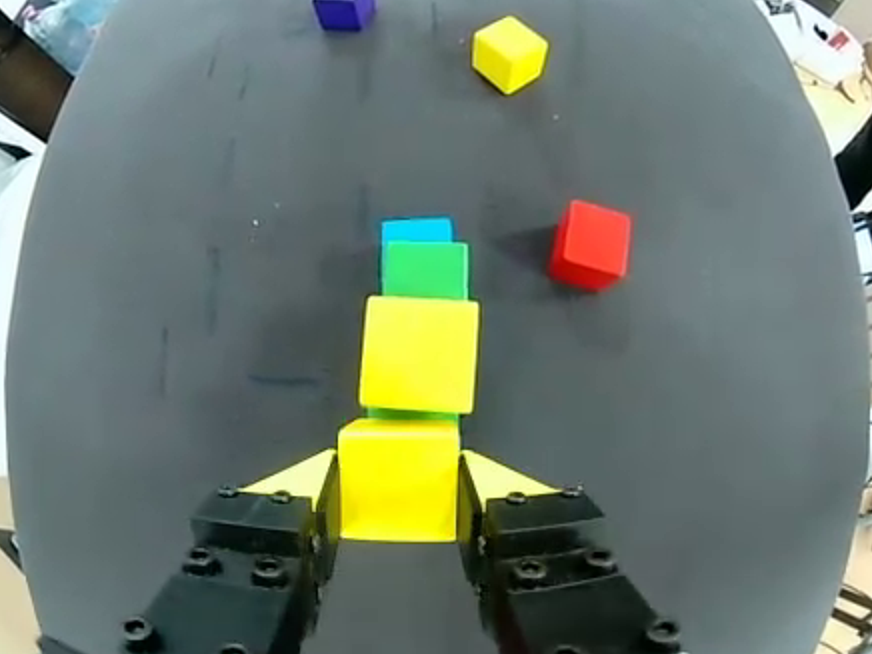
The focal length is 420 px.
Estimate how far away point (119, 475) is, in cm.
20.3
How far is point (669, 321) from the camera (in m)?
0.189
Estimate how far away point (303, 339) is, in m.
0.208
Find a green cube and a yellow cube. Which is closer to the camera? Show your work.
Green cube: pixel (421, 269), depth ≈ 14.8 cm
Yellow cube: pixel (509, 53), depth ≈ 19.6 cm
Compare the depths: 14.8 < 19.6
Closer to the camera: green cube
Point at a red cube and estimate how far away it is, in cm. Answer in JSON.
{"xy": [593, 237], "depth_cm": 17.3}
